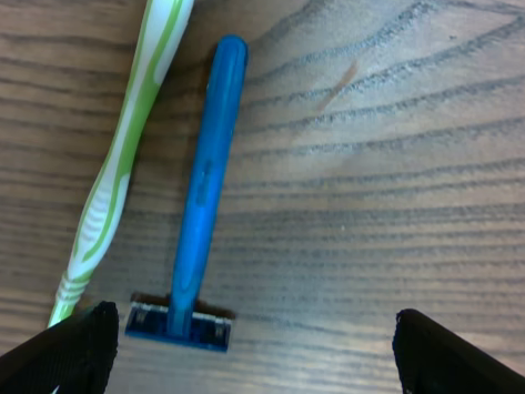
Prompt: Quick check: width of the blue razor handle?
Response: Approximately 1.0 cm.

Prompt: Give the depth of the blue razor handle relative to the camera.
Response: It's about 11.0 cm away.

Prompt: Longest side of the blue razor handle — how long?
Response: close to 10.6 cm

